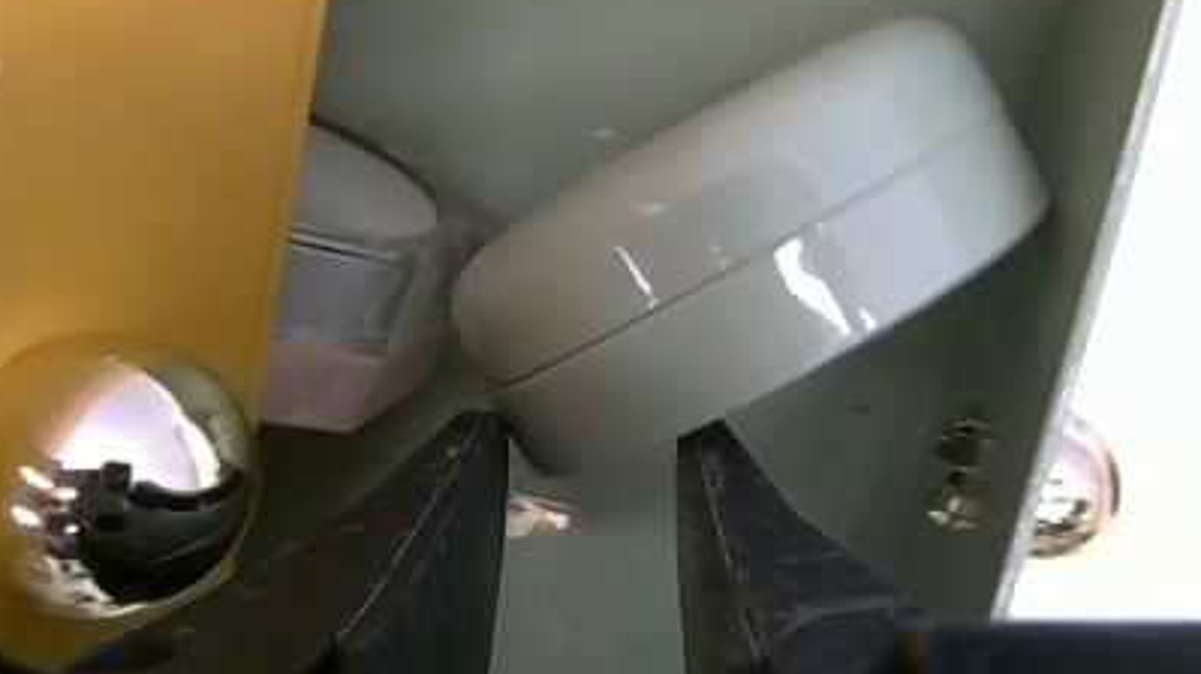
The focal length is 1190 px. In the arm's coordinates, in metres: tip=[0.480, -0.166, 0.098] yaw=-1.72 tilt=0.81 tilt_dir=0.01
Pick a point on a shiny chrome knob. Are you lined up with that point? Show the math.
Shiny chrome knob: pixel (100, 473)
Where the gripper would land if it went straight down: (588, 439)
Gap right in the picture ≈ -0.028 m
Gap up in the picture ≈ 0.008 m (measured parallel to the ground, though from here the point appears below the landing spot)
Picture right, in the arm's axes = (cos(yaw), sin(yaw)) = (cos(-1.72), sin(-1.72)) = (-0.149, -0.989)
Picture up, in the arm's axes = (-sin(yaw), cos(yaw)) = (0.989, -0.149)
Move = gap right · picture right + gap up · picture up = -0.028 · (-0.149, -0.989) + 0.008 · (0.989, -0.149) = (0.012, 0.027) m
Target = tip + move = (0.480, -0.166) + (0.012, 0.027) = (0.492, -0.139) m
Length of the move = √(0.012² + 0.027²) = 0.030 m
Lined up (within 0.02 m)? 0.030 ≥ 0.02, so no
